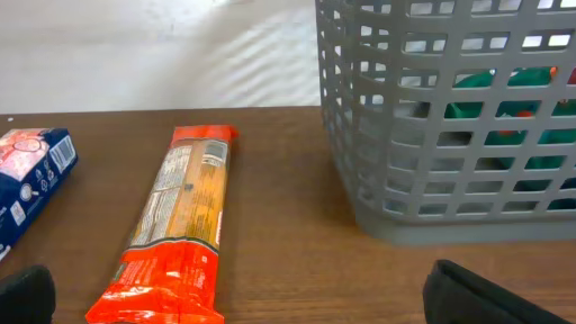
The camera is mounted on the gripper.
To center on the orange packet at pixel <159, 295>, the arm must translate left.
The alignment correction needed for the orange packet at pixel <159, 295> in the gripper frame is 6.3 cm left and 13.3 cm down.
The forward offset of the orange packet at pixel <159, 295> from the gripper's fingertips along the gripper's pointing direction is 11.9 cm.
